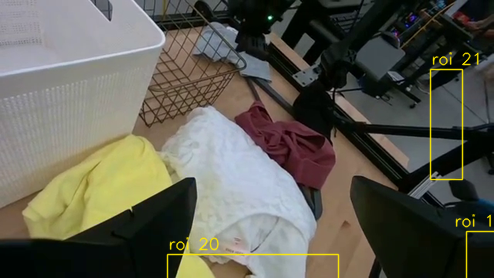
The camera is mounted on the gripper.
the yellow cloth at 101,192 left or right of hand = left
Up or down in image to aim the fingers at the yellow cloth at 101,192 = down
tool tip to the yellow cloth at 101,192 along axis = 0.163 metres
